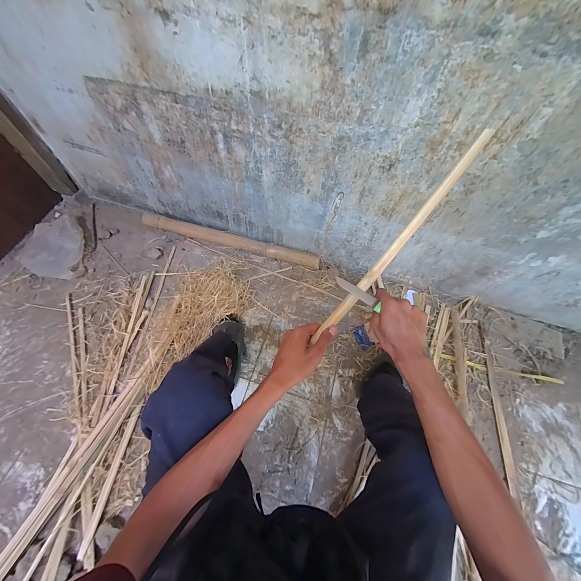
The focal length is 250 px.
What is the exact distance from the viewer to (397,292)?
3.652 ft

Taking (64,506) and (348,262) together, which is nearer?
(64,506)

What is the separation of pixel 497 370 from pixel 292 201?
1.054 meters

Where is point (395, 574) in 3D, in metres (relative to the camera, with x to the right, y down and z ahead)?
(0.148, 0.399, 0.350)

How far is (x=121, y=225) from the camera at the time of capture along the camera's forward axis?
1.292 m

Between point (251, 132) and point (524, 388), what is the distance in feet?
4.516

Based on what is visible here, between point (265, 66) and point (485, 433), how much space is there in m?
1.346

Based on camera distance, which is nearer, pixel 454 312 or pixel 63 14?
pixel 63 14

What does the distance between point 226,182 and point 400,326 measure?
33.39 inches

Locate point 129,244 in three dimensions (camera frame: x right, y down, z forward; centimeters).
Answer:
(-79.2, -22.7, 122.5)

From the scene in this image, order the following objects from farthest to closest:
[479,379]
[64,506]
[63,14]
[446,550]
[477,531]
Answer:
[479,379]
[64,506]
[63,14]
[446,550]
[477,531]

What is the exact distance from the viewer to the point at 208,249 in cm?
120.9

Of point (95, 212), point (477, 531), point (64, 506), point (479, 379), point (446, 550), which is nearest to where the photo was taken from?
point (477, 531)

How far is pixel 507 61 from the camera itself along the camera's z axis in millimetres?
493

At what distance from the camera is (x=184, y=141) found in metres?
0.869

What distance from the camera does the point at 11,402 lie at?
2.933 feet

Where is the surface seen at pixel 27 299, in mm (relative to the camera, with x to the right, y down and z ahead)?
(-1136, 40, 1080)

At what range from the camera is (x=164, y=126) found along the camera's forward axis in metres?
0.835

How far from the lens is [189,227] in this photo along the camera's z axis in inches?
48.18

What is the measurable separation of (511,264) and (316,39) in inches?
37.47

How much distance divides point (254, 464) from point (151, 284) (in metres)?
0.827

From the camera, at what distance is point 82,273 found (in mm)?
1122

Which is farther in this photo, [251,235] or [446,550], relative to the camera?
[251,235]
